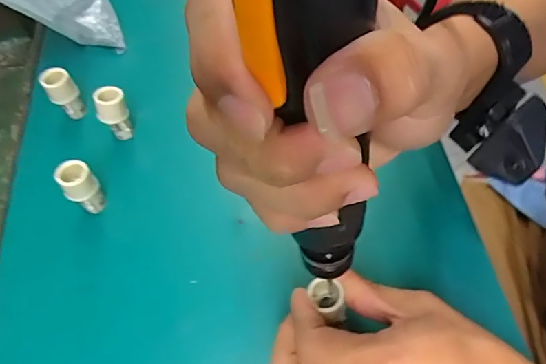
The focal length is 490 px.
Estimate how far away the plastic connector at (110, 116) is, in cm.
35.5
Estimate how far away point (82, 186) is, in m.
0.309
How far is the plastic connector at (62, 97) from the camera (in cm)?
36.7
